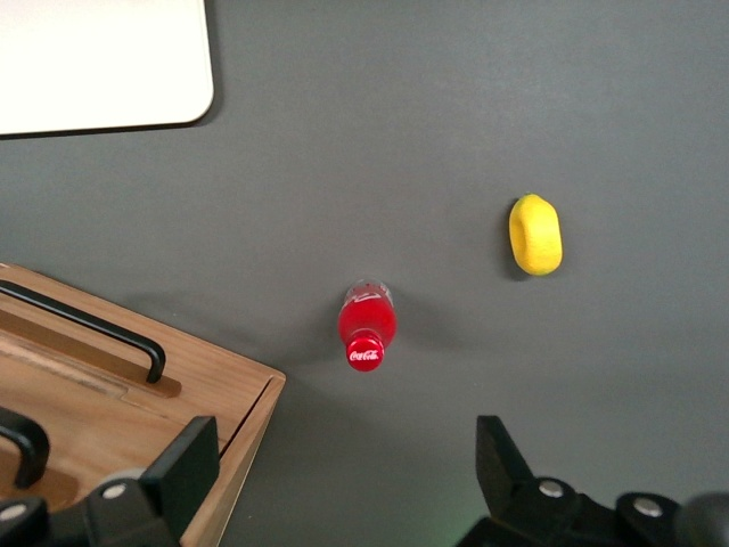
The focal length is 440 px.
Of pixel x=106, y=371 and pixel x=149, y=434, pixel x=149, y=434 is higher.
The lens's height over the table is 48.8 centimetres.
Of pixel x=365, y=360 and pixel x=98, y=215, pixel x=98, y=215 is lower.
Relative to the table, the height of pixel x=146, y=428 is 19.1 centimetres.
